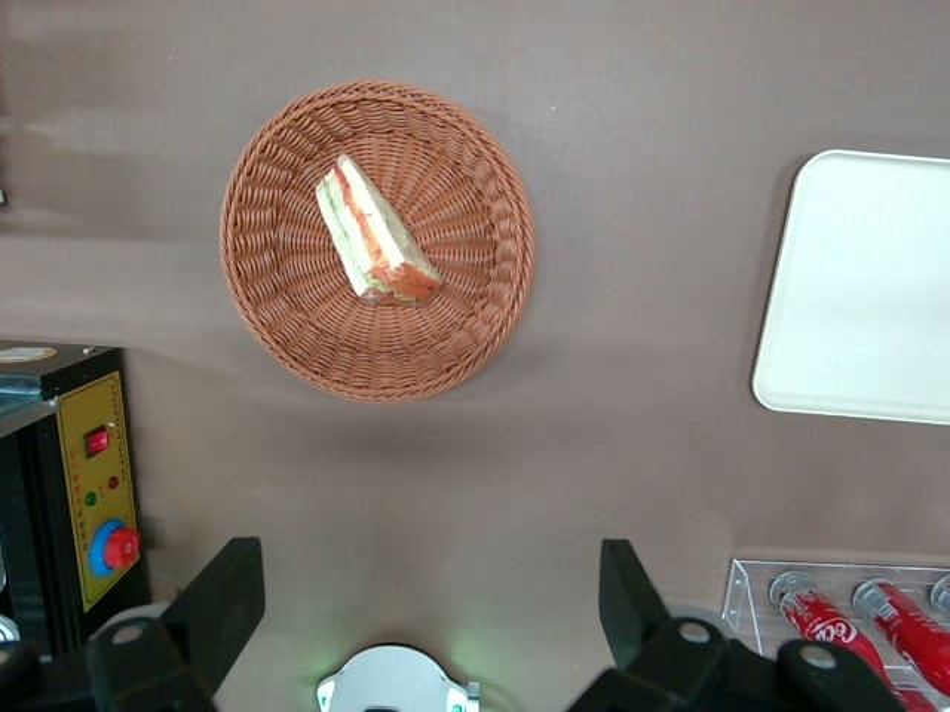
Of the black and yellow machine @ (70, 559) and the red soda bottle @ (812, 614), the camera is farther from the red soda bottle.
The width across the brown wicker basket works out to 28.8 cm.
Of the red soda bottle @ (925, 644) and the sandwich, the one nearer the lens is the sandwich.
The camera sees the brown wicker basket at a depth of 55.6 cm.
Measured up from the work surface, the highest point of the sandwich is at 12.9 cm.
